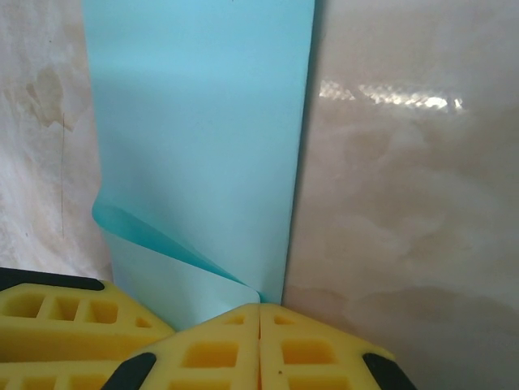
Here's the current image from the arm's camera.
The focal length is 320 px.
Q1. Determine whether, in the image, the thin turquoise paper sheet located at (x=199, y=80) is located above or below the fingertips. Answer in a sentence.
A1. The thin turquoise paper sheet located at (x=199, y=80) appears above the fingertips in the image.

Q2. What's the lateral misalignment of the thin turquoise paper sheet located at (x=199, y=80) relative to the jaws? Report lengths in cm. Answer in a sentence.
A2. With respect to the gripper tips, the lateral displacement of the thin turquoise paper sheet is 1.7 centimetres left.

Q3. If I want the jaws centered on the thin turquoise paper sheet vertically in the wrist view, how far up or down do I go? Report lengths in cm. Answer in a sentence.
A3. Measured in the wrist cam image, the thin turquoise paper sheet's vertical distance from the end effector's aim line is 6.3 centimetres up.

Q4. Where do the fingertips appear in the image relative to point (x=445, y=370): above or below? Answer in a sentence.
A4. In the image, the fingertips are above point (x=445, y=370).

